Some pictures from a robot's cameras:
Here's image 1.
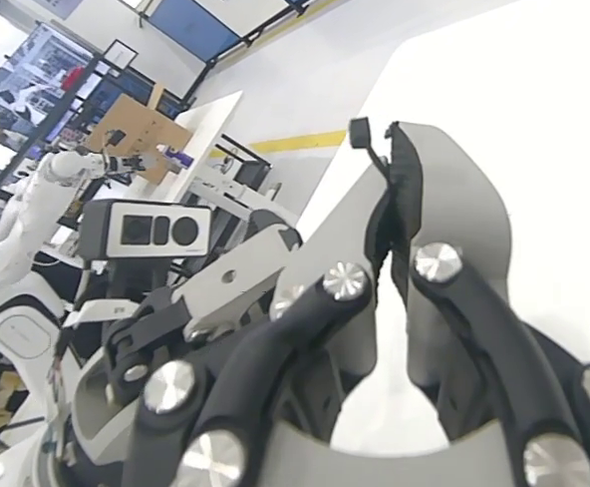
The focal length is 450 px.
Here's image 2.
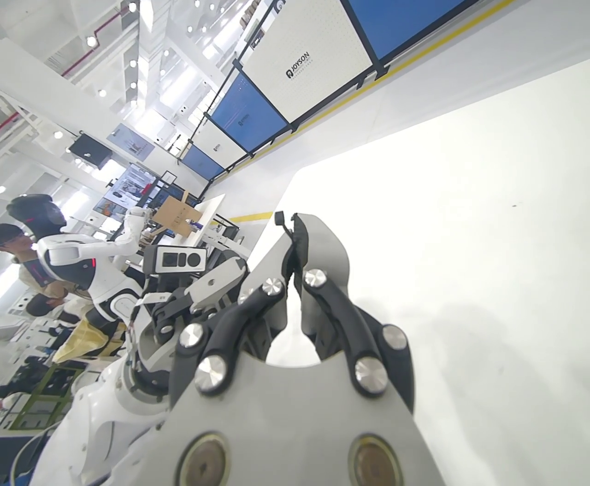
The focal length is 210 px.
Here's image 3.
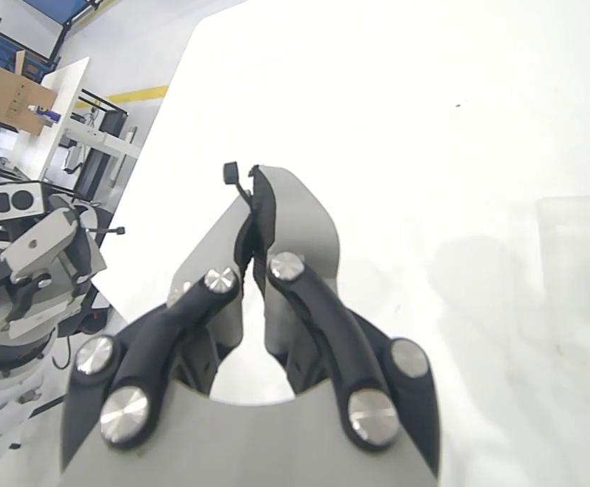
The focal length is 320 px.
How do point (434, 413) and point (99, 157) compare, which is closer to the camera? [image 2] point (434, 413)
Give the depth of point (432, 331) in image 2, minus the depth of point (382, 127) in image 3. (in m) -0.073m
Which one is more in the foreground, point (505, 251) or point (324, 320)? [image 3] point (324, 320)
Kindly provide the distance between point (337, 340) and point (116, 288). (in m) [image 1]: 0.229m
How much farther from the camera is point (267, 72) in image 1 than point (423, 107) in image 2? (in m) 2.523m
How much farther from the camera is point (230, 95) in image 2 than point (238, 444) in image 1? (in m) 3.245m
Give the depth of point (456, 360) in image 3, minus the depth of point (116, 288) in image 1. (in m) -0.041m
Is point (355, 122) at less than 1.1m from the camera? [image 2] no
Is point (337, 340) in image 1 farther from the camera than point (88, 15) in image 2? no
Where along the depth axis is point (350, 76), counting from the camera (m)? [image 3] 0.346m
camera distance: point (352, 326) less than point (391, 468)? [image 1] no
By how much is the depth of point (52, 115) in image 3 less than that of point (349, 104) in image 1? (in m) 1.251m
